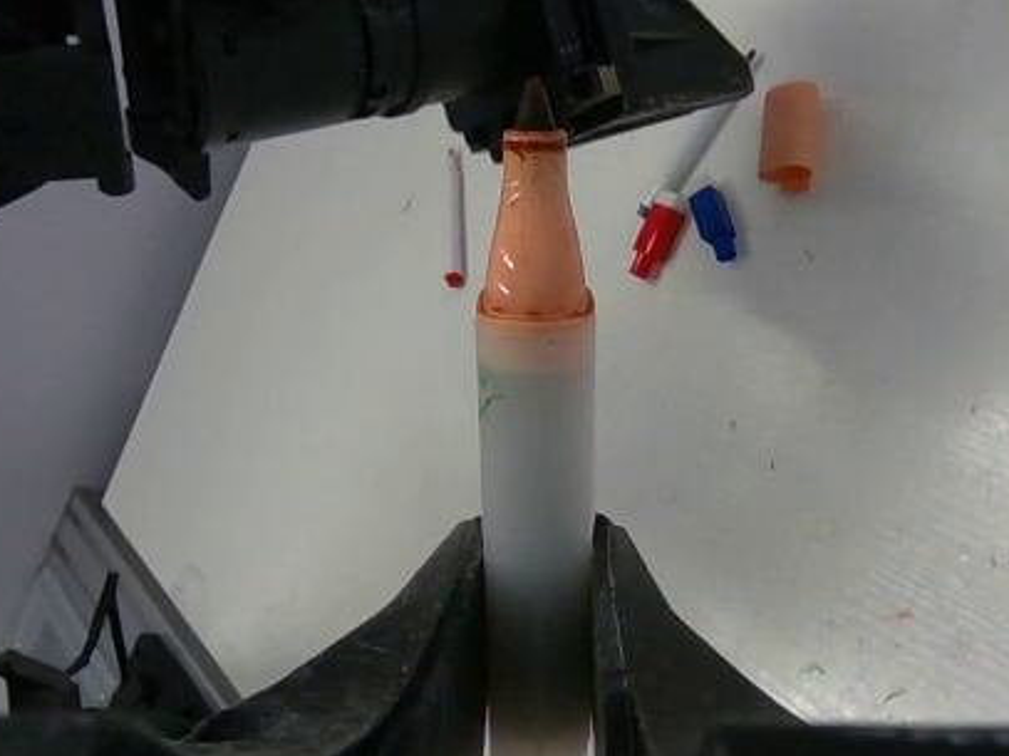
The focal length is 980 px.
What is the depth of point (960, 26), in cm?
37.6
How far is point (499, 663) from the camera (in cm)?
9.0
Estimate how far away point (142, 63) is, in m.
0.246
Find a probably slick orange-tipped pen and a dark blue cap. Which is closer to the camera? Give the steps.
Probably slick orange-tipped pen: pixel (534, 311), depth ≈ 11.2 cm
Dark blue cap: pixel (715, 219), depth ≈ 41.9 cm
Depths: 11.2 < 41.9
Closer: probably slick orange-tipped pen
